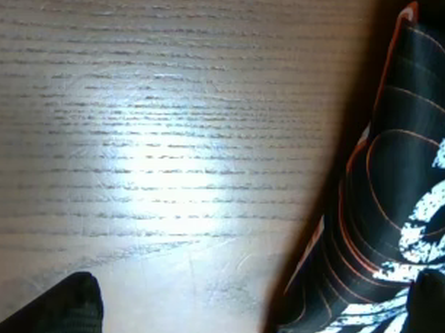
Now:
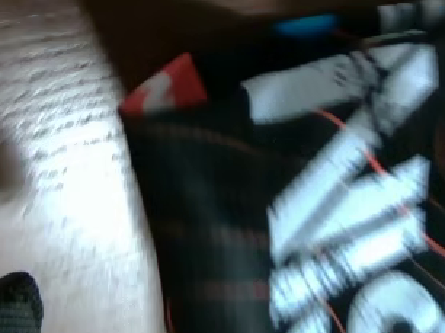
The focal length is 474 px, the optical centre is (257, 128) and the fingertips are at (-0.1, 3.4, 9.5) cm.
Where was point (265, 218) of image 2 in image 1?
out of view
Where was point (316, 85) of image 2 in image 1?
out of view
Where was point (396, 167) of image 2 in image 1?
out of view
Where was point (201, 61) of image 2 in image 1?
[421, 8]
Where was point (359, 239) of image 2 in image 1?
out of view
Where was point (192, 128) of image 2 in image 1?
[431, 37]
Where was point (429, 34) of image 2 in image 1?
out of view
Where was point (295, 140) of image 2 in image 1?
out of view
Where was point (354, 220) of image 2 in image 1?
out of view
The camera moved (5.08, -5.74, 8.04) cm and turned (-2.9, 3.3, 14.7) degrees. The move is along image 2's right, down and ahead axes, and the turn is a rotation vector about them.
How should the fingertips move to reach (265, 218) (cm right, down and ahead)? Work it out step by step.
Match in image 1: out of view, so can't triangulate
Depth ≈ 10.1 cm
Right of the camera = (x - centre x) * depth / focal length = (265 - 257) * 10.1 / 474 = 0.2 cm
Down from the camera = (y - centre y) * depth / focal length = (218 - 128) * 10.1 / 474 = 1.9 cm
Offset = (right, down, depth) - fingertips = (0.2, 1.9, 10.1) - (-0.1, 3.4, 9.5) = (0.3, -1.5, 0.6) cm
Is that point where the fingertips would close? maybe
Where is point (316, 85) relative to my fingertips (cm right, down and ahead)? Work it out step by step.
Match in image 1: out of view, so can't triangulate
Depth ≈ 10.6 cm
Right of the camera = (x - centre x) * depth / focal length = (316 - 257) * 10.6 / 474 = 1.3 cm
Down from the camera = (y - centre y) * depth / focal length = (85 - 128) * 10.6 / 474 = -1.0 cm
Offset = (right, down, depth) - fingertips = (1.3, -1.0, 10.6) - (-0.1, 3.4, 9.5) = (1.4, -4.4, 1.1) cm
Is that point where the fingertips would close? no
